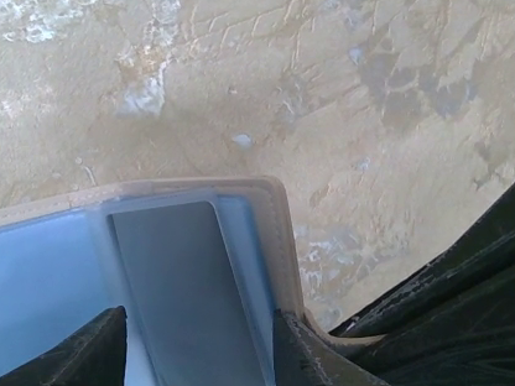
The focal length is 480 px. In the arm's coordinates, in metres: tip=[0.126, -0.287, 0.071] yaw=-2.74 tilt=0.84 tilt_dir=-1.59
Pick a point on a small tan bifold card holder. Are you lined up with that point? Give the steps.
Small tan bifold card holder: pixel (193, 254)
Going straight down, the gripper lands at: (160, 297)
Error right in the image ≈ 0.005 m
Error up in the image ≈ 0.017 m
Image right, in the arm's axes = (cos(yaw), sin(yaw)) = (cos(-2.74), sin(-2.74)) = (-0.920, -0.391)
Image up, in the arm's axes = (-sin(yaw), cos(yaw)) = (0.391, -0.920)
Move = error right × image right + error up × image up = 0.005 × (-0.920, -0.391) + 0.017 × (0.391, -0.920) = (0.002, -0.018) m
Target = tip + move = (0.126, -0.287) + (0.002, -0.018) = (0.128, -0.305) m
Length of the move = √(0.002² + (-0.018)²) = 0.018 m
Lined up (within 0.02 m)? 0.018 < 0.02, so yes
